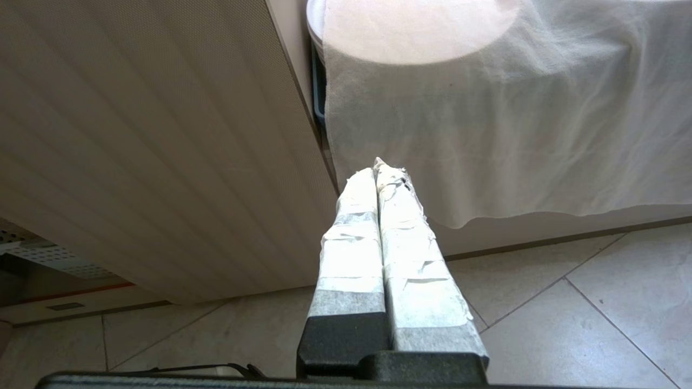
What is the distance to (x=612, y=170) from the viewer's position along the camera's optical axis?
0.462 m

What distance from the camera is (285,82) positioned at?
1.008 feet

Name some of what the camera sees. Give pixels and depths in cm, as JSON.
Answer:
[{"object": "cloth", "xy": [513, 124], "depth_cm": 38.9}, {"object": "closed door", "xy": [152, 151], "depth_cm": 36.0}]

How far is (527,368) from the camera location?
0.593m

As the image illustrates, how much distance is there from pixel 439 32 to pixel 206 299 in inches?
25.88

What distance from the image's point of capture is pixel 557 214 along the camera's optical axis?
57.2 centimetres

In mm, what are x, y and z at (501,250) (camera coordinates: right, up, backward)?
(313, -110, -705)

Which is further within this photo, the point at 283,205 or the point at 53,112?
the point at 283,205

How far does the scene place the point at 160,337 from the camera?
2.469ft

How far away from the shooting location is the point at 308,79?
365 mm

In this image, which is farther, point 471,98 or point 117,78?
point 471,98

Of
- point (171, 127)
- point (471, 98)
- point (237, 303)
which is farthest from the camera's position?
point (237, 303)

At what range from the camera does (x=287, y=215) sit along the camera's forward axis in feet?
1.586

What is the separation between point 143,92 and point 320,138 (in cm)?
17.2

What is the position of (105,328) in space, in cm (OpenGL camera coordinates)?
(-55.9, -30.4, -78.8)

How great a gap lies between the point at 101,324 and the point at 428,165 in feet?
2.736

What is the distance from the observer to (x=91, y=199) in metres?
0.415

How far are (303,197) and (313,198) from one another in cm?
1.4
